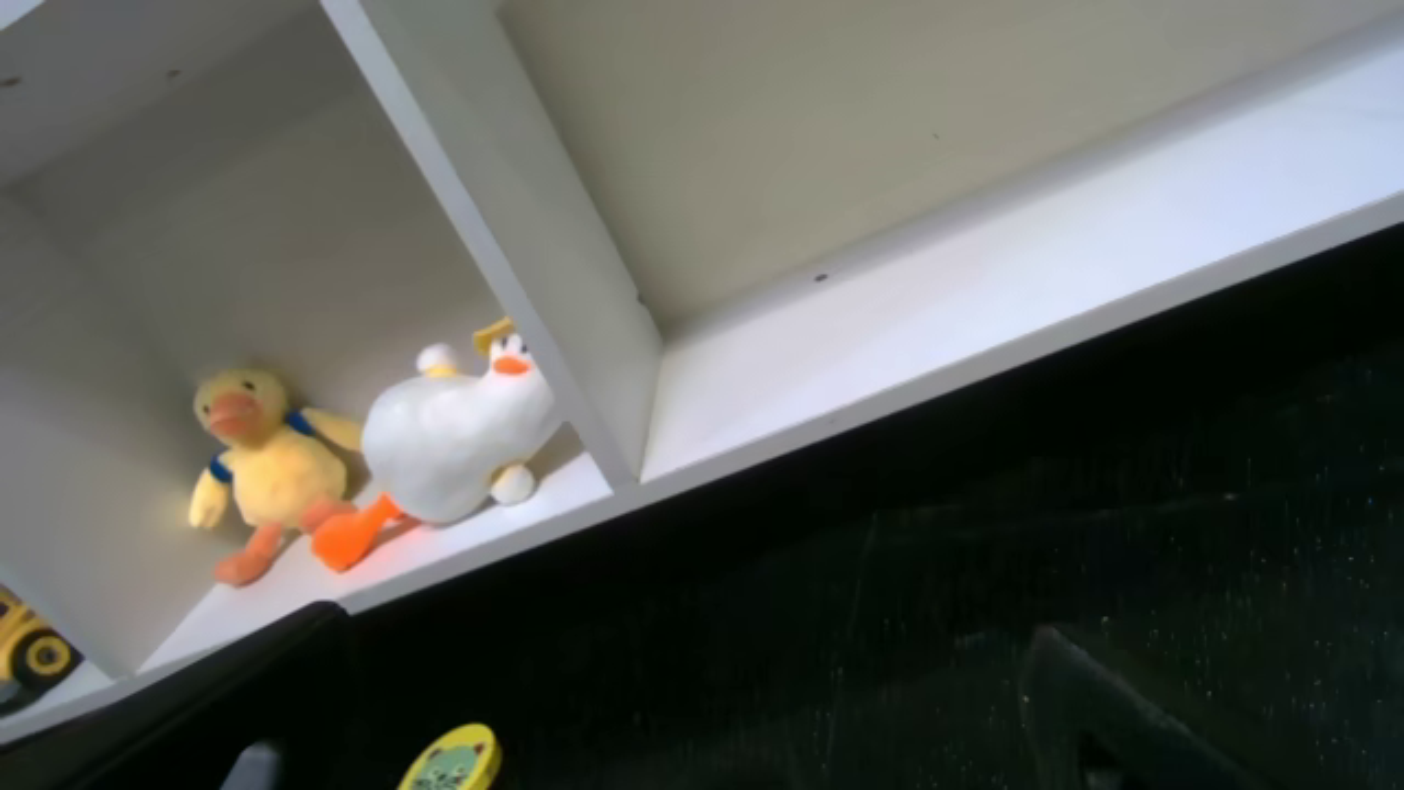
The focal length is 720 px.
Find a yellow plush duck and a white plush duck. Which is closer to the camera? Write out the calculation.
Yellow plush duck: at (279, 470), depth ≈ 44.3 cm
White plush duck: at (461, 426), depth ≈ 34.6 cm
Comparison: 34.6 < 44.3
Answer: white plush duck
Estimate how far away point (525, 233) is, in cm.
31.1
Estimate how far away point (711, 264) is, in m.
0.48
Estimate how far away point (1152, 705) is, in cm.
7.6
